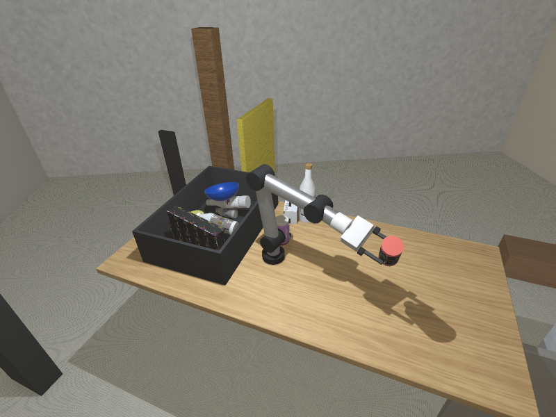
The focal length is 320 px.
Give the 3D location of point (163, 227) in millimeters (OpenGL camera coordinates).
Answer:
(-518, -87, -1432)

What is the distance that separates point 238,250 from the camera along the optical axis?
4.260 feet

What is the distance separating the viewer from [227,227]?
1.375 metres

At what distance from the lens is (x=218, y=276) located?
1.227 m

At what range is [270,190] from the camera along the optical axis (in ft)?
3.762

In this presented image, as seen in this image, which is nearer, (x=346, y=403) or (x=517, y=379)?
(x=517, y=379)

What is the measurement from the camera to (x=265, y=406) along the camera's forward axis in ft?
5.512

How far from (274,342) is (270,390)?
293 millimetres

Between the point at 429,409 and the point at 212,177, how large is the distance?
1.686 m

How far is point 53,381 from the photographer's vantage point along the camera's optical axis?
1.789 metres

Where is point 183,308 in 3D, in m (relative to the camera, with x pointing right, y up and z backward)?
(-0.659, -0.698, -2.209)

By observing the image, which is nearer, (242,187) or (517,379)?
(517,379)

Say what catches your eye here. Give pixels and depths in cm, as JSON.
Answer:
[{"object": "box", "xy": [195, 229], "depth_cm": 125.1}, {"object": "bottle", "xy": [227, 212], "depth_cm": 158.3}]

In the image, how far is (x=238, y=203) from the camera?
1.531 m

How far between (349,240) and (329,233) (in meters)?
0.484

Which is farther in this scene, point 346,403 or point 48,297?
point 48,297

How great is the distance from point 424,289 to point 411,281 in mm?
54

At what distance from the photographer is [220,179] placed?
1.734 m
